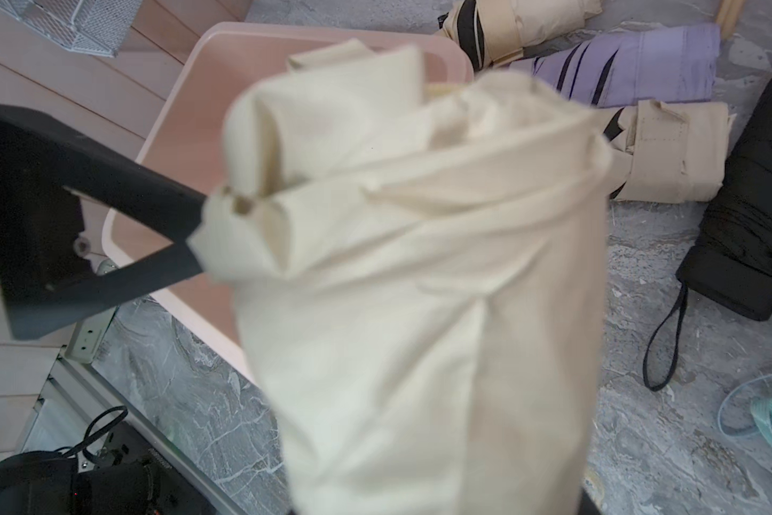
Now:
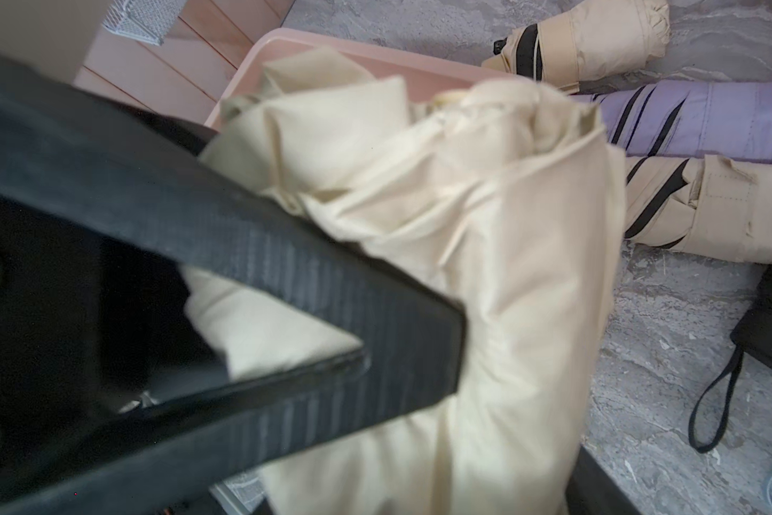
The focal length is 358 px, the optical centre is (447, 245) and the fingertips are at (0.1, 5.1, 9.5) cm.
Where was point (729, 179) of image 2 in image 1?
[661, 121]
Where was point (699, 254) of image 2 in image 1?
[644, 200]
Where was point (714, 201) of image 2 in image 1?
[649, 144]
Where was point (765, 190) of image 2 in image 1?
[696, 127]
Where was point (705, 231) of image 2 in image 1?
[643, 174]
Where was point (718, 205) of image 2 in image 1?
[653, 148]
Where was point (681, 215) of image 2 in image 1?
[620, 162]
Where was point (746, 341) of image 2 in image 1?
[688, 277]
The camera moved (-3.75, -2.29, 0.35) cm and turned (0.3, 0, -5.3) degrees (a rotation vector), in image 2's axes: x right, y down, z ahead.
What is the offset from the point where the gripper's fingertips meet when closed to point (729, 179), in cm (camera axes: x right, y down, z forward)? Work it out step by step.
In image 1: (661, 121)
Lens distortion: small
Corrected for the turn = (661, 121) rotated by (-0.3, 0, 5.3) degrees = (671, 143)
Parallax in x = 671 - 729 = -58 px
Pixels from centre = 671 - 447 = 224 px
Depth = (focal length * move right - pixels from centre * move ahead) / parallax = (358 * (-3.75) - 224 * 0.35) / (-58) = (-1342.5 - 78.4) / (-58) = -1420.9 / (-58) = 24.5 cm
Right of the camera: about 19.4 cm
Down from the camera: about -4.2 cm
Offset = (right, down, depth) - fingertips = (19.4, -4.2, 24.5) - (0.1, 5.1, 9.5) = (19.3, -9.3, 15.0) cm
Between the fingers? no
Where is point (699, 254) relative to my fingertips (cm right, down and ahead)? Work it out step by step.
In image 1: (644, 200)
Lens distortion: small
Corrected for the turn = (644, 200) rotated by (-0.3, 0, 5.3) degrees = (647, 220)
Parallax in x = 647 - 699 = -52 px
Pixels from centre = 647 - 447 = 200 px
Depth = (focal length * move right - pixels from centre * move ahead) / parallax = (358 * (-3.75) - 200 * 0.35) / (-52) = (-1342.5 - 70) / (-52) = -1412.5 / (-52) = 27.2 cm
Right of the camera = (x - centre x) * depth / focal length = (699 - 447) * 27.2 / 358 = 19.1 cm
Down from the camera = (y - centre y) * depth / focal length = (254 - 245) * 27.2 / 358 = 0.7 cm
Offset = (right, down, depth) - fingertips = (19.1, 0.7, 27.2) - (0.1, 5.1, 9.5) = (19.0, -4.4, 17.7) cm
Between the fingers? no
